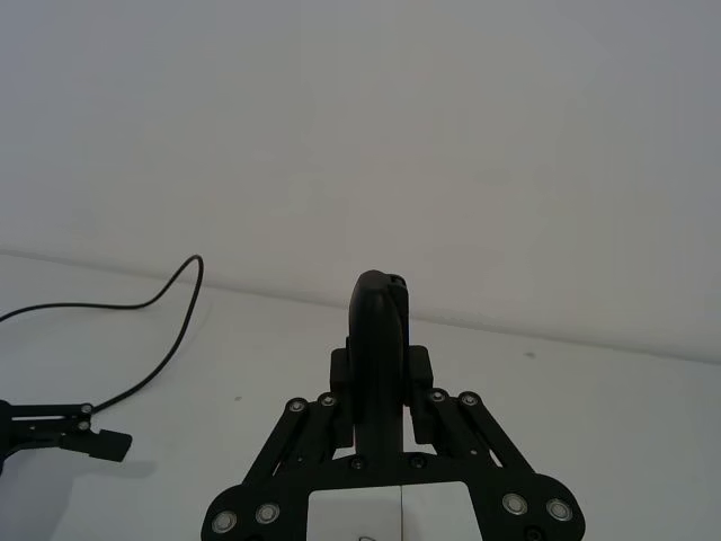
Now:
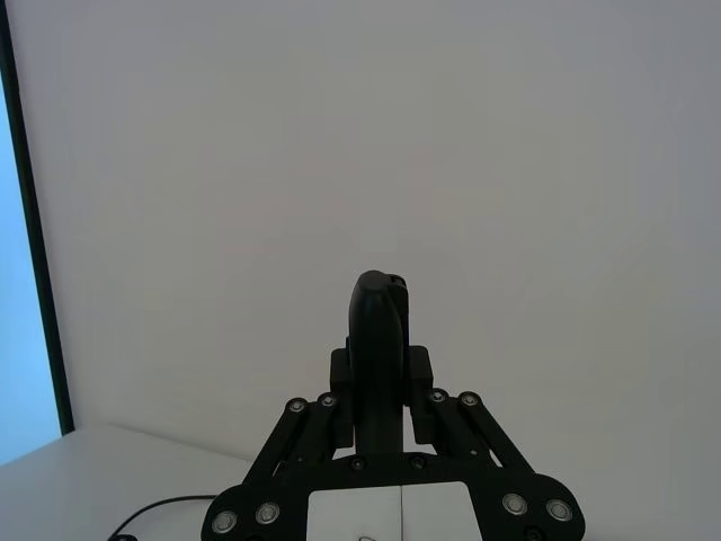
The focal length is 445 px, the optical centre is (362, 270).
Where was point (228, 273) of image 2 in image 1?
[92, 45]
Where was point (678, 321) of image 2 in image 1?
[593, 97]
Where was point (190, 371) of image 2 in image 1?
[64, 177]
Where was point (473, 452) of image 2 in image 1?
on the gripper
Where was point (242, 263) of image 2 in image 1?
[110, 31]
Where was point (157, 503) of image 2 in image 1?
[34, 310]
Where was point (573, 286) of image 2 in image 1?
[494, 56]
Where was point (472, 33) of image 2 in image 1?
out of view
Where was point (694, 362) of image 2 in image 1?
[600, 143]
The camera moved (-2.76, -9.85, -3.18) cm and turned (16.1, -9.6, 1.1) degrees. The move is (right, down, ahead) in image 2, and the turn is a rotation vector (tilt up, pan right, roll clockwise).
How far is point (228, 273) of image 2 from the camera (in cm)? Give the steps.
In image 1: (92, 45)
Lens distortion: small
Corrected for the turn = (92, 45) rotated by (-16.1, 9.6, -1.1) degrees = (201, 200)
Disparity in y = 200 − 273 = -73 px
Pixels from centre = 200 − 270 = -70 px
Depth = (focal length × move down − pixels from centre × move ahead) ÷ disparity = (445 × (-9.85) − (-70) × (-3.18)) ÷ (-73) = (-4383.25 − 222.6) ÷ (-73) = -4605.85 ÷ (-73) = 63.1 cm
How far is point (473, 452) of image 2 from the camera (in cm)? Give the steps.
In image 1: it moves with the camera, so can't triangulate
Depth by eye ≈ 12.4 cm
